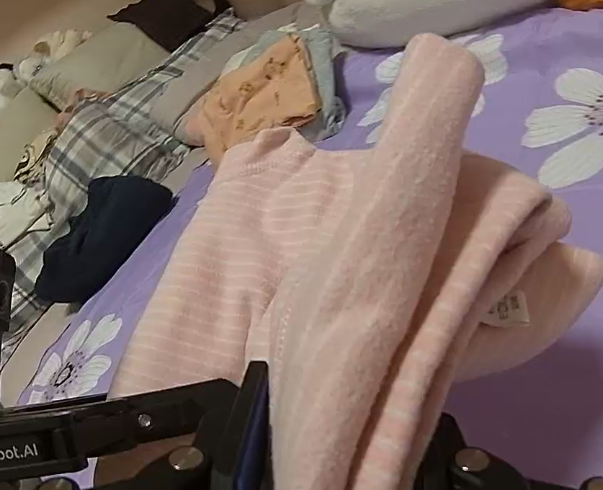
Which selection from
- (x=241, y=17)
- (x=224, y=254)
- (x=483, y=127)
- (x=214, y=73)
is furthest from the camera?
(x=241, y=17)

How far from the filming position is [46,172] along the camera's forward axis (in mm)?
981

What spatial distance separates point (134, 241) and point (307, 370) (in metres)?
0.798

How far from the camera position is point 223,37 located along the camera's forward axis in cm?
135.3

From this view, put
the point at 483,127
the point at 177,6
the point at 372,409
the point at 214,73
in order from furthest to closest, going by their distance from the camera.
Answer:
the point at 177,6
the point at 214,73
the point at 483,127
the point at 372,409

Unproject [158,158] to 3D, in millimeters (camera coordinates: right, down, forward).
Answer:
(-374, -225, 1091)

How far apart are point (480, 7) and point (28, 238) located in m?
1.000

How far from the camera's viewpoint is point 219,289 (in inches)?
6.97

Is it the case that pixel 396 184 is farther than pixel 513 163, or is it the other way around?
pixel 513 163

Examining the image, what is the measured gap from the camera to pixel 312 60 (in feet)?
2.276

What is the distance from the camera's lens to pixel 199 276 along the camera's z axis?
0.181 metres

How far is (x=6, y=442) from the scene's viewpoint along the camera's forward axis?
9.9 cm

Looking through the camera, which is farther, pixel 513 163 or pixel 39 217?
pixel 39 217

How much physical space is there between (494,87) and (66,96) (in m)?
1.306

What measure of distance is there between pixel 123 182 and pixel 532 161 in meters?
0.757

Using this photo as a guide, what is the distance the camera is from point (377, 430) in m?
0.079

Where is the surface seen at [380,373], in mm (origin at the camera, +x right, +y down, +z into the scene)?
(15, 24, 80)

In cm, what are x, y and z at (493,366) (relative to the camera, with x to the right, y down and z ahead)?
(5.6, 3.6, 11.8)

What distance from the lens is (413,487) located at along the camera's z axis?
0.078 metres

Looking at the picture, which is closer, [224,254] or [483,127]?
[224,254]

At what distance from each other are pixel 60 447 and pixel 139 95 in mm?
1281

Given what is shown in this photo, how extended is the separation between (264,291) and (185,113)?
40.57 inches

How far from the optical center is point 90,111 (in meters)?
1.103
